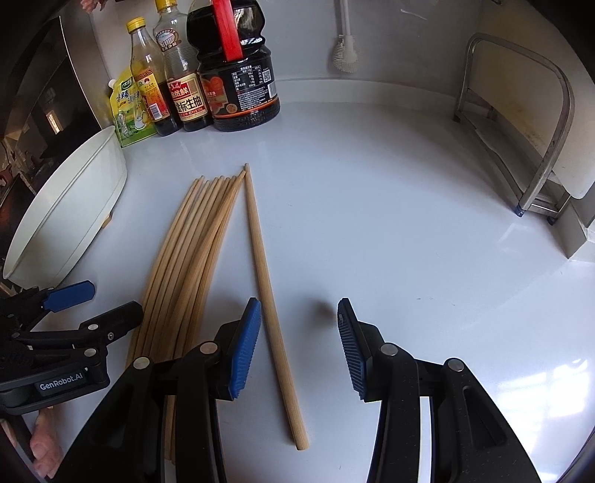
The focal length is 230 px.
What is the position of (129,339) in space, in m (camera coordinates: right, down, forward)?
(-0.129, 0.066, 0.129)

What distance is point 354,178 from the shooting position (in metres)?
0.19

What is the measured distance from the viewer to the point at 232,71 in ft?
0.66

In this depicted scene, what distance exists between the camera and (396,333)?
11.8cm

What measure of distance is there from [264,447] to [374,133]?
308 millimetres

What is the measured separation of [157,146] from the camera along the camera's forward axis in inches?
11.99

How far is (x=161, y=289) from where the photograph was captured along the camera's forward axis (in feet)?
0.48

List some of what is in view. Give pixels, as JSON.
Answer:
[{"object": "metal rack", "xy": [528, 123]}, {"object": "dish brush", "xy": [344, 41]}]

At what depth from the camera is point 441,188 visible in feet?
0.58

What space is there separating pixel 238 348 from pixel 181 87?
349 millimetres

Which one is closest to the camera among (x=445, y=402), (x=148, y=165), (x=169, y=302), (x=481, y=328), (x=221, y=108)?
(x=445, y=402)

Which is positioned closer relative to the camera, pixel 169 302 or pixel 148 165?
pixel 169 302

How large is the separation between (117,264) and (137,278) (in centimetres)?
4.1

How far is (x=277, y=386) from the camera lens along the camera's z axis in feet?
0.36

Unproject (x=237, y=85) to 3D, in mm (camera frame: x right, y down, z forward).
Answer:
(-74, -204, 217)

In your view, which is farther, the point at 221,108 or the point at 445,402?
the point at 221,108

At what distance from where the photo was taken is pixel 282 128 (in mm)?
261

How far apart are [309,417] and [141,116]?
1.714 ft
